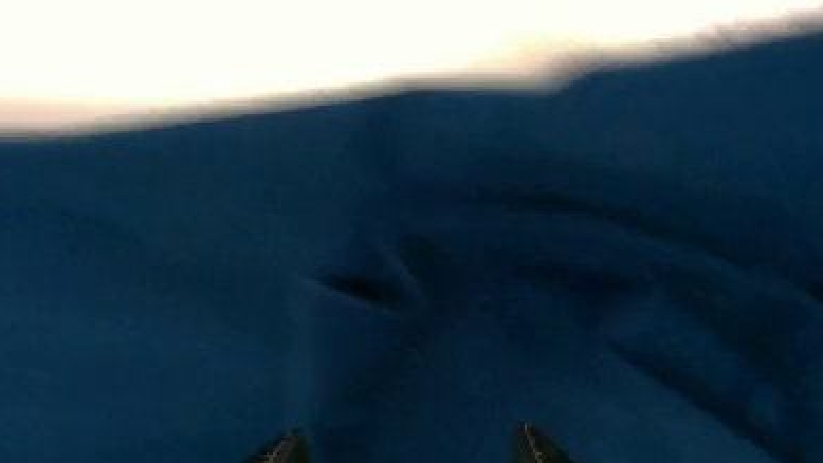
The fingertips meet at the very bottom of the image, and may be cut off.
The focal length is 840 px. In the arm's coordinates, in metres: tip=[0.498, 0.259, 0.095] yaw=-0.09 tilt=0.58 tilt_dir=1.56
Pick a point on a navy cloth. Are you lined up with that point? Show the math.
Navy cloth: at (788, 280)
Going straight down, the gripper lands at: (427, 364)
Offset right in the picture ≈ 0.081 m
Offset up in the picture ≈ 0.019 m
Picture right, in the arm's axes = (cos(yaw), sin(yaw)) = (cos(-0.09), sin(-0.09)) = (0.996, -0.090)
Picture up, in the arm's axes = (-sin(yaw), cos(yaw)) = (0.090, 0.996)
Move = offset right · picture right + offset up · picture up = 0.081 · (0.996, -0.090) + 0.019 · (0.090, 0.996) = (0.082, 0.012) m
Target = tip + move = (0.498, 0.259) + (0.082, 0.012) = (0.580, 0.271) m
Distance to move = √(0.082² + 0.012²) = 0.083 m
Lined up (within 0.02 m)? 0.083 ≥ 0.02, so no
